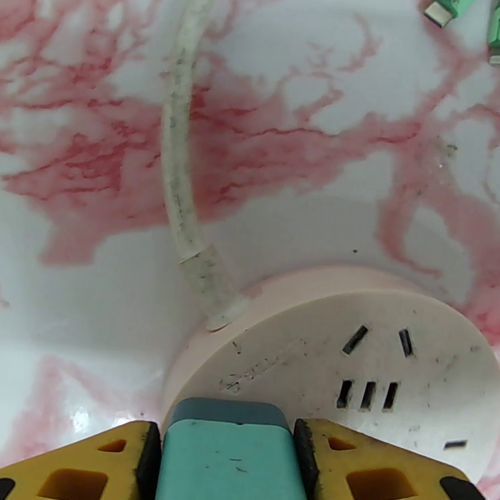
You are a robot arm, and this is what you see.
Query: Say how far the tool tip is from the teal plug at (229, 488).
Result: Roughly 0.029 meters.
